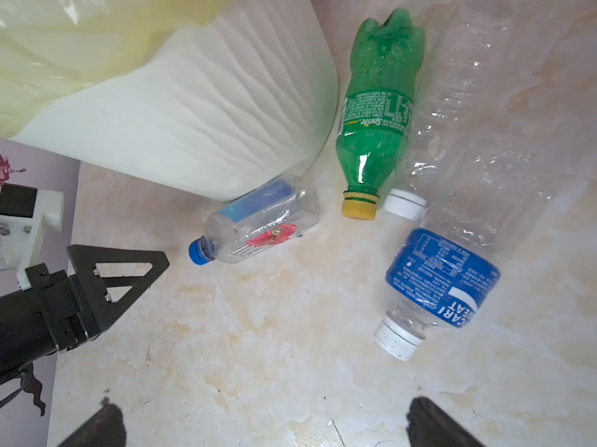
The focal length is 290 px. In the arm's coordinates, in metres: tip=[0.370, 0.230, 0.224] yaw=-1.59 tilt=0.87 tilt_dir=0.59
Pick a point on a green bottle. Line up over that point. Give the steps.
Green bottle: at (387, 55)
Going straight down, the gripper lands at: (392, 350)
Error right in the image ~ 0.029 m
Error up in the image ~ 0.226 m
Image right, in the arm's axes = (cos(yaw), sin(yaw)) = (cos(-1.59), sin(-1.59)) = (-0.019, -1.000)
Image up, in the arm's axes = (-sin(yaw), cos(yaw)) = (1.000, -0.019)
Move = error right * image right + error up * image up = 0.029 * (-0.019, -1.000) + 0.226 * (1.000, -0.019) = (0.225, -0.033) m
New position = tip + move = (0.370, 0.230) + (0.225, -0.033) = (0.595, 0.197) m
Distance to move = sqrt(0.225**2 + (-0.033)**2) = 0.227 m
Lined up to begin with (within 0.02 m)? 0.227 >= 0.02, so no
